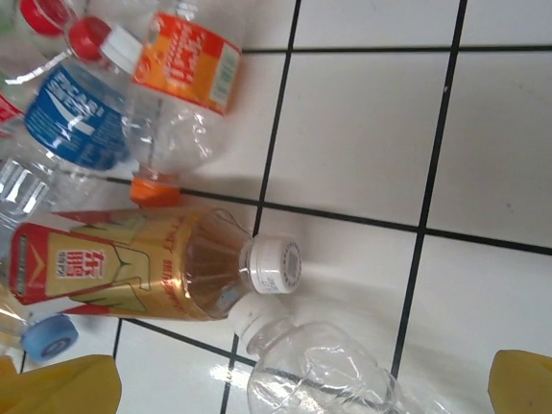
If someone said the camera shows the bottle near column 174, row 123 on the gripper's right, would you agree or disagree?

Disagree

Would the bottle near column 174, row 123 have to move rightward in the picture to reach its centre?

Yes

